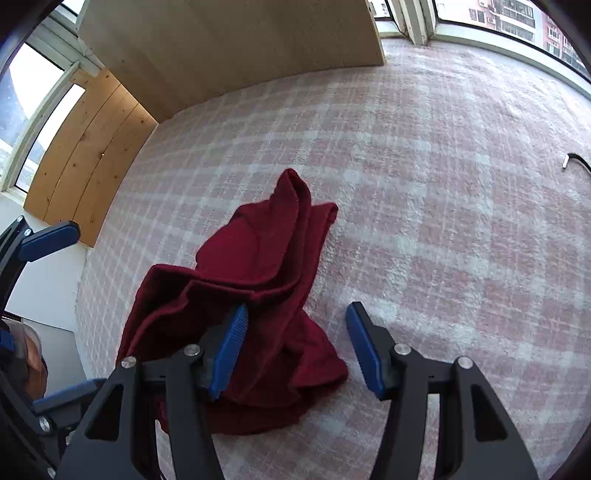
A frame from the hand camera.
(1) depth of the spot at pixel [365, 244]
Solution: approx. 5.2 inches
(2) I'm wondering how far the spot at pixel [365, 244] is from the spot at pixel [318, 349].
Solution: approx. 2.6 inches
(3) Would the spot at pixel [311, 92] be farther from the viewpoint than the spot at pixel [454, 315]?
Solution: yes
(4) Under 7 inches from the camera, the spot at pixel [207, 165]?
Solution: no
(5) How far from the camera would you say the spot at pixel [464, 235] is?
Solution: approx. 4.2 inches
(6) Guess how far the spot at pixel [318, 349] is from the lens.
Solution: approx. 4.7 inches
